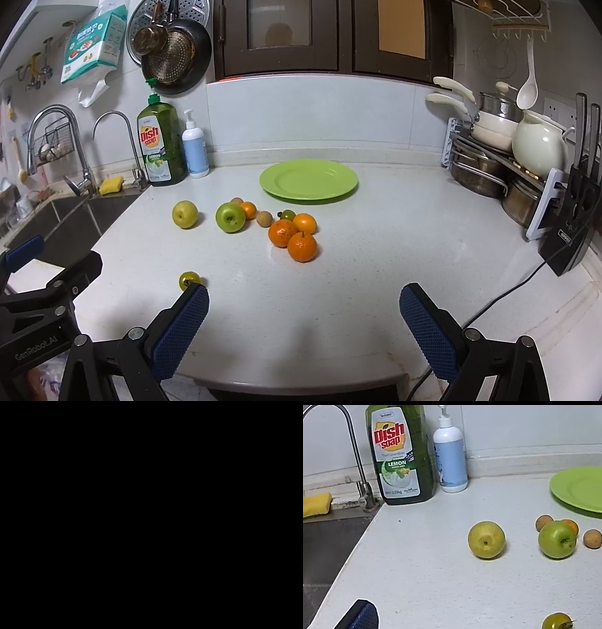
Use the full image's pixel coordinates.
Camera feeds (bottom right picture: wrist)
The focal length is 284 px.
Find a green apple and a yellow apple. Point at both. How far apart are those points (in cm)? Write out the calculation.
Green apple: at (557, 538), depth ≈ 35.4 cm
Yellow apple: at (486, 539), depth ≈ 36.8 cm
Difference across the image ≈ 9.1 cm
Depth difference = 36.8 - 35.4 = 1.4 cm
Total distance = √(difference across the image² + depth difference²) = √(9.1² + 1.4²) = 9.2 cm
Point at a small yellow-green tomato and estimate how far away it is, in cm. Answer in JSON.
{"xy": [557, 627], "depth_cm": 24.7}
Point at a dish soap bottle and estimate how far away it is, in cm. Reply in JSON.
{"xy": [400, 449], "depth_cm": 50.3}
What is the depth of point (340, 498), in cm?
63.5
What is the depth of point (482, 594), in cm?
33.0
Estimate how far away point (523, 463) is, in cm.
64.9
